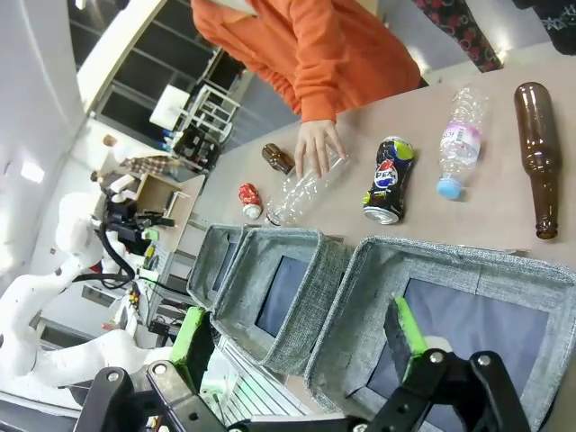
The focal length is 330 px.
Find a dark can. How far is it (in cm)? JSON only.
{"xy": [389, 180], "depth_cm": 46.6}
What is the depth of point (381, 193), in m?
0.47
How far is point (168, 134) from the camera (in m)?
5.25
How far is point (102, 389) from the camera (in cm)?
7.9
